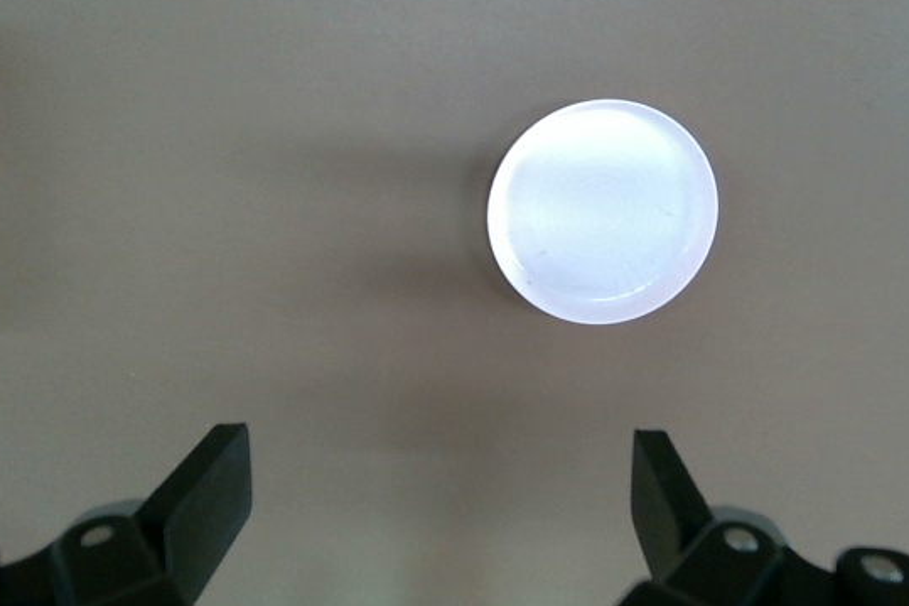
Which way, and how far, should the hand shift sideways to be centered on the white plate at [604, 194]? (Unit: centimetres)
right 10.8 cm
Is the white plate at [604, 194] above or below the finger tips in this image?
above
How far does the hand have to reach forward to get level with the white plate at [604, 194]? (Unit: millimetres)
around 374 mm
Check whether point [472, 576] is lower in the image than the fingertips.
yes
